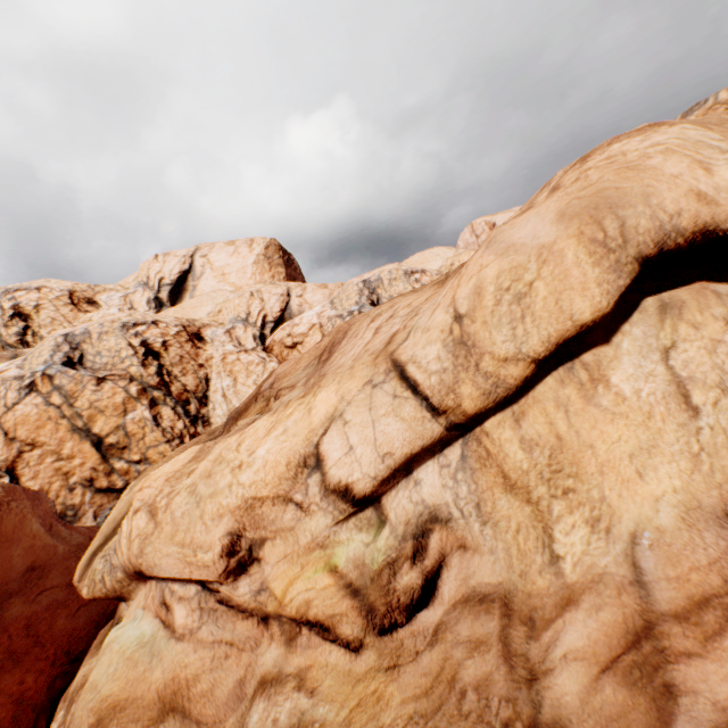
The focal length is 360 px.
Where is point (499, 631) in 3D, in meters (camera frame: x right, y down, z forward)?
(2.19, 4.32, 5.87)

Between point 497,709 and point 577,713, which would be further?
point 497,709

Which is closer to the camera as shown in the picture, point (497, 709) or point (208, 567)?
point (497, 709)

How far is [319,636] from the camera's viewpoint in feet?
22.4

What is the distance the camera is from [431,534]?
6559mm

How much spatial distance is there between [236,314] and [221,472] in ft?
125

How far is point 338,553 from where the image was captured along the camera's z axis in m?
6.73

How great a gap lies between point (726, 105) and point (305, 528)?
3655 cm

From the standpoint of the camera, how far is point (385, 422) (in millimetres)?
6781

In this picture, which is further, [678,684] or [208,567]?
[208,567]

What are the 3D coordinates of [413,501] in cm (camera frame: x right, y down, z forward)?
(92, 255, 677)

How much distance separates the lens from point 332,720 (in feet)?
20.6

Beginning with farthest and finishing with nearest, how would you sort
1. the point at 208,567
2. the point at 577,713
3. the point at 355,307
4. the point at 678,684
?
the point at 355,307 → the point at 208,567 → the point at 577,713 → the point at 678,684

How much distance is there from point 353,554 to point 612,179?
818 centimetres

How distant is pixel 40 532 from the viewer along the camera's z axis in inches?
478

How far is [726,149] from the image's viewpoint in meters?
6.32

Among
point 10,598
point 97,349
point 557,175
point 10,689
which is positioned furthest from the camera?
point 97,349

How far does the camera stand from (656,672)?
15.6ft

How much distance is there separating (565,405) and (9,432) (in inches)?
1440

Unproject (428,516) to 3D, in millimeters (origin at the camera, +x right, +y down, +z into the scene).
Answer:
(1171, 2788, 6633)

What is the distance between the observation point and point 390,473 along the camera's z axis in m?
6.79

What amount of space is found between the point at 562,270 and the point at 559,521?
4.05 meters

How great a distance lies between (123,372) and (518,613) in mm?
33441
